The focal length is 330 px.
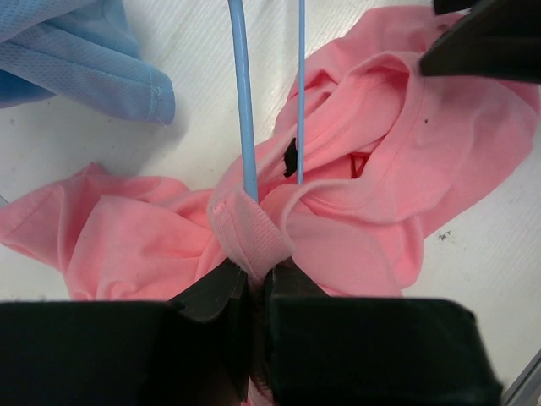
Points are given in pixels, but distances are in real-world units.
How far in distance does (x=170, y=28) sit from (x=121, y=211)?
0.15 metres

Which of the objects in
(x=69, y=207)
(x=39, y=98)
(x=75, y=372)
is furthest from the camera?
(x=69, y=207)

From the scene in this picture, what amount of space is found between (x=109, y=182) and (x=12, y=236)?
77mm

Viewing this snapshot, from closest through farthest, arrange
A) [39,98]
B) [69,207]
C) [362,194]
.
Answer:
[39,98], [362,194], [69,207]

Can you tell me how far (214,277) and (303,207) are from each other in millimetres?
94

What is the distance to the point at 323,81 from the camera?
0.24m

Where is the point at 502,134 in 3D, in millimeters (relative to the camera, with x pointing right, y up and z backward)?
(158, 51, -225)

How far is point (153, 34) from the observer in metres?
0.26

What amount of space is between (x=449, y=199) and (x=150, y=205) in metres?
0.21

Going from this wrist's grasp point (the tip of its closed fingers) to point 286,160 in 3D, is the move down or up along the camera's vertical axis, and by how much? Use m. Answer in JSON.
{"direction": "up", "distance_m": 0.044}

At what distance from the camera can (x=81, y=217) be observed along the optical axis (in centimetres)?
23.7

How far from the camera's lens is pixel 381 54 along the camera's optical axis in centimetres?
21.6

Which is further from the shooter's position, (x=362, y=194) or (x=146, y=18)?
(x=146, y=18)

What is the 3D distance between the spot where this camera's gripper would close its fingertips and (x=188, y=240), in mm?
92

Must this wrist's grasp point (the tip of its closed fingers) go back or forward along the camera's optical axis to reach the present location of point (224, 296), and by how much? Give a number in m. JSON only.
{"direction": "back", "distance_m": 0.069}

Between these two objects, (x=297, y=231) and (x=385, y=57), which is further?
(x=385, y=57)

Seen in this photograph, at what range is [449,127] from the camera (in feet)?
0.72

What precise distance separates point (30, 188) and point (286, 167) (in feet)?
0.72

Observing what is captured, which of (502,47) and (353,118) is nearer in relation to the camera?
(502,47)

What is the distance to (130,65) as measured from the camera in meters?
0.18

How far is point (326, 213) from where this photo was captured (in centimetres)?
18.9

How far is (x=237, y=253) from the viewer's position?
10.8cm

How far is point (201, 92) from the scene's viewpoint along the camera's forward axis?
0.843 feet

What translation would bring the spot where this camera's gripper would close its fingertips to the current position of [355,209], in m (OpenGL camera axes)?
(0.055, 0.015, -0.047)

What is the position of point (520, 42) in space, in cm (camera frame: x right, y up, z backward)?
(11.9, 8.0, -15.8)

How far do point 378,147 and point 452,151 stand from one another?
0.169 feet

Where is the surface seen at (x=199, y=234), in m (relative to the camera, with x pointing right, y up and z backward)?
(-0.051, -0.019, -0.229)
